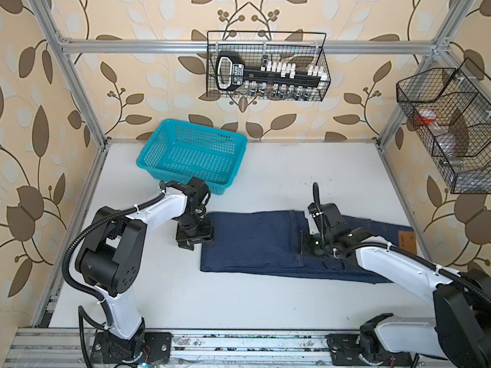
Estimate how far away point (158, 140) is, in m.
1.14
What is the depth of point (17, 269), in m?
0.78
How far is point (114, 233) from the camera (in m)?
0.54
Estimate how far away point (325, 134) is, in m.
1.25
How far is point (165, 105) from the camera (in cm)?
112.4
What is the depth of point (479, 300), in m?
0.47
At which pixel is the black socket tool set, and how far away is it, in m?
(267, 79), 0.860 m
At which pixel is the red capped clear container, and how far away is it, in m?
(427, 116), 0.823 m
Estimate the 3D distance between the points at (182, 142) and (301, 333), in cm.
78.0
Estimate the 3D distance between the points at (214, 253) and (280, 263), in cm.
20.2
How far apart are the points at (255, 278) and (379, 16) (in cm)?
85.9
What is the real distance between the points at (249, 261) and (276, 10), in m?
0.75
